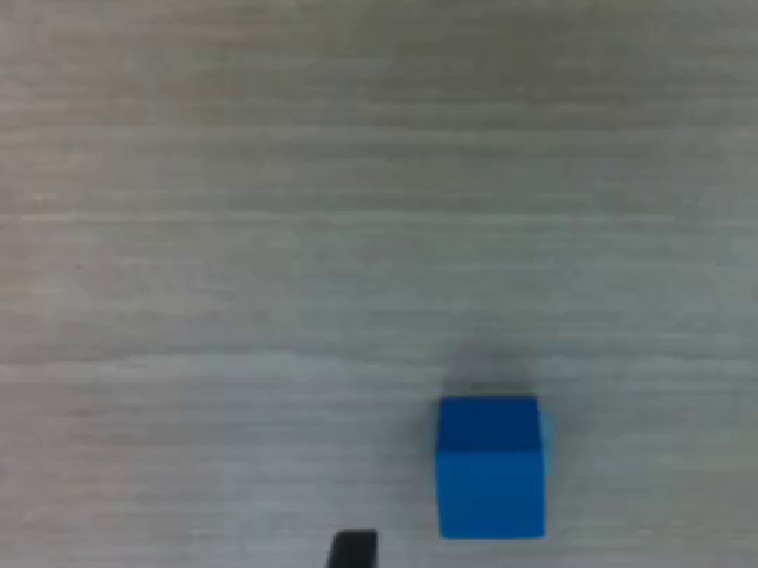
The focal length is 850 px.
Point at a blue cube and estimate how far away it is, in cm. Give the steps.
Pixel: (490, 455)
Endpoints: (491, 396), (491, 537)
Size in the image = 537 − 396 = 141 px
Real size ≈ 3.4 cm
Distance = focal length × real size / size in the image = 850 × 3.4 / 141 = 20.5 cm
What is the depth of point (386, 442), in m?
0.229
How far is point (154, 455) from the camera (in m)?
0.233
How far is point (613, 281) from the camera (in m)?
0.209
